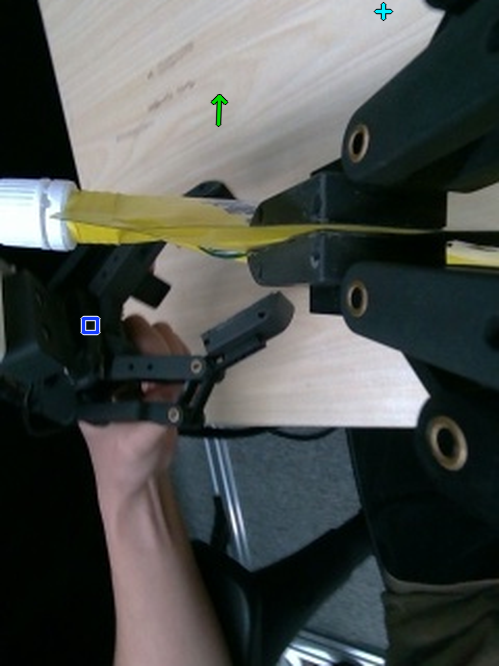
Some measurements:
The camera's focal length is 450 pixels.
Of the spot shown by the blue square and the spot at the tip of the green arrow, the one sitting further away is the spot at the tip of the green arrow.
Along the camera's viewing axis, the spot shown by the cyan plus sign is 24 centimeters out.
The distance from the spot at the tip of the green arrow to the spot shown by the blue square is 19 centimeters.
